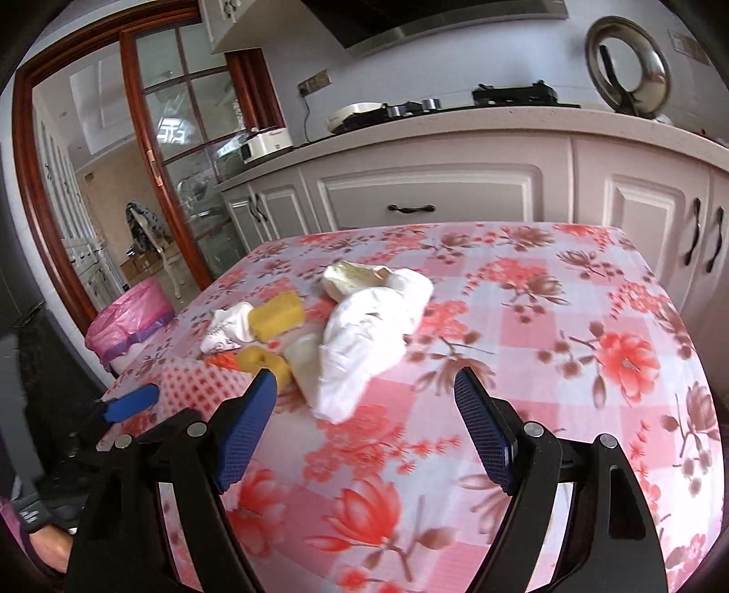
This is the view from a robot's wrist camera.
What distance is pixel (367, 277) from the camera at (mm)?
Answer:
306 mm.
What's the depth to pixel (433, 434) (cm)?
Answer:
It's 17.9 cm away.
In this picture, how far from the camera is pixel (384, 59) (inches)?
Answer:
33.9 in from the camera.
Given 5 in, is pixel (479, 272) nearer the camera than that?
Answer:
Nope.
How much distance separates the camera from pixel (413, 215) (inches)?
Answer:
24.8 in, roughly.
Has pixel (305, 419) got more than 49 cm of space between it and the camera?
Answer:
Nope.
